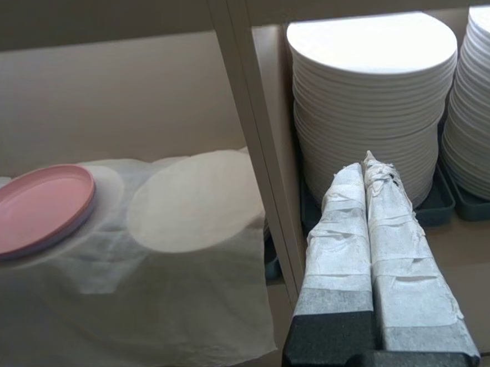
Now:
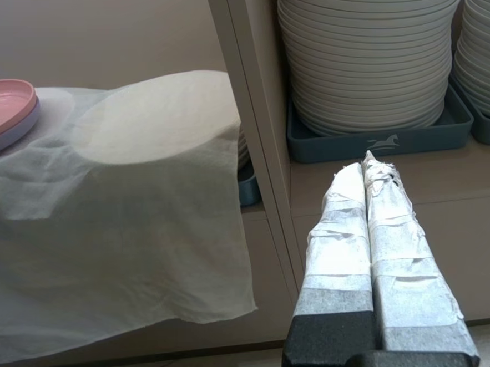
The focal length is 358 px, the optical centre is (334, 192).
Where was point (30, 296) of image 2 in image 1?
[93, 349]
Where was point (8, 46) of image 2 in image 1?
[62, 127]
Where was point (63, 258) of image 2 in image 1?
[122, 321]
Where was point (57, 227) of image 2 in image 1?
[119, 298]
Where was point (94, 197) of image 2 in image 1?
[148, 275]
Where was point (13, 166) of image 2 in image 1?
[83, 249]
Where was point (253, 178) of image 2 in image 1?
[275, 259]
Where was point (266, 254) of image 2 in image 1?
[284, 313]
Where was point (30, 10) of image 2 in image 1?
[83, 100]
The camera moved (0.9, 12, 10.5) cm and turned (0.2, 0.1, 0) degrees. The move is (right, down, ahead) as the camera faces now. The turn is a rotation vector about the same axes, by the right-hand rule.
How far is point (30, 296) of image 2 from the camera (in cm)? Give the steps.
In image 1: (93, 349)
Lens distortion: too large to triangulate
Estimated depth ≈ 46.5 cm
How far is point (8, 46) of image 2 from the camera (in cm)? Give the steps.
In image 1: (62, 127)
Lens distortion: too large to triangulate
Estimated depth ≈ 60.1 cm
